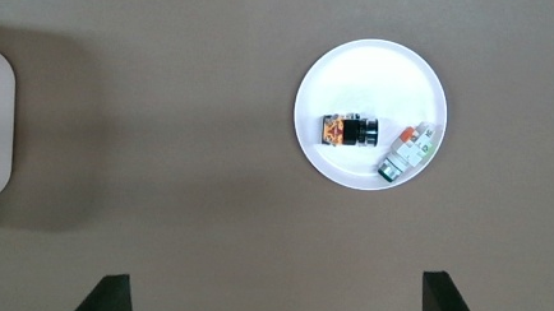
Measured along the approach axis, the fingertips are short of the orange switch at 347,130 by 42.6 cm.
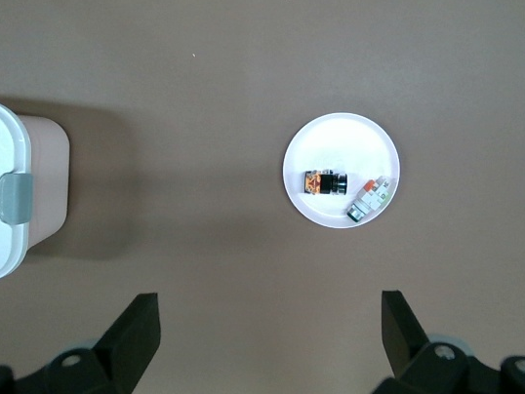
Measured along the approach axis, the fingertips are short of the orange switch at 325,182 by 42.6 cm.
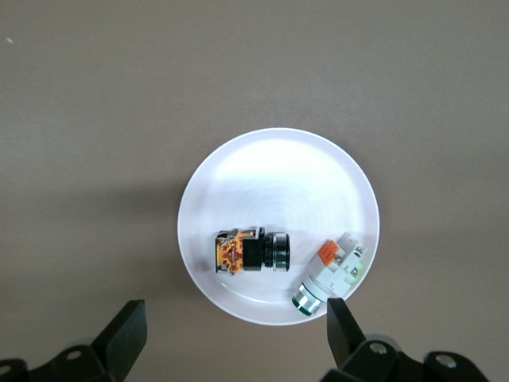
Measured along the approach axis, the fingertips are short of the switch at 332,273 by 10.1 cm.
